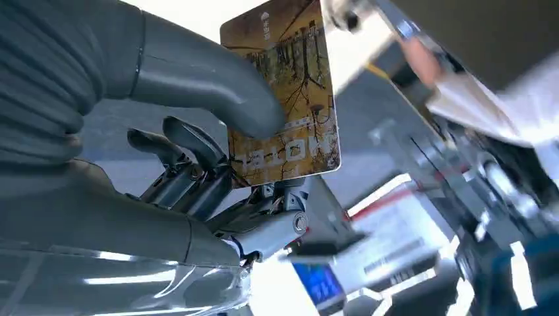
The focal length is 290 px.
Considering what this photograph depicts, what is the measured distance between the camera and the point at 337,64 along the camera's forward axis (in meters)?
0.527

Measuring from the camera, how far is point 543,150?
5.126 feet

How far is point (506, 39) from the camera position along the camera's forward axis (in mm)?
209

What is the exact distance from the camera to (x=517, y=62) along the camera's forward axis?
20.1cm

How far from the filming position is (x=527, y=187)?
63.14 inches

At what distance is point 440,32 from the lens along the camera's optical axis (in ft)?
0.806

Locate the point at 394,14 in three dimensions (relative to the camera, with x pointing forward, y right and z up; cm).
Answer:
(45.9, 18.6, 23.7)

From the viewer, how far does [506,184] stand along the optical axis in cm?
162.6

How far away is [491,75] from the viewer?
210 millimetres

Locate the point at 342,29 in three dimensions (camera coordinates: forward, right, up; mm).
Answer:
(451, 99, 208)

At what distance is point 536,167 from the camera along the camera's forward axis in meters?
1.593
